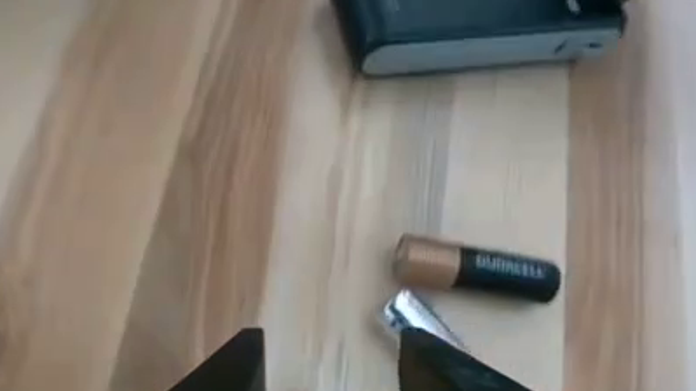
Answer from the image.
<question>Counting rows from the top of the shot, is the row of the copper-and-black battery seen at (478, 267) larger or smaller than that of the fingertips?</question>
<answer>Smaller.</answer>
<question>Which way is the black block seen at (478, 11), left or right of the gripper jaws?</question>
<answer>Right.</answer>
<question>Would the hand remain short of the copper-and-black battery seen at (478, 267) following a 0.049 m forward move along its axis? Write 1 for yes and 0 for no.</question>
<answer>1</answer>
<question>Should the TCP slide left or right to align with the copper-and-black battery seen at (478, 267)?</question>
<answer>Right.</answer>
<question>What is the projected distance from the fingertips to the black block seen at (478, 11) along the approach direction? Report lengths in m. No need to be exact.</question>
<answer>Around 0.11 m.</answer>
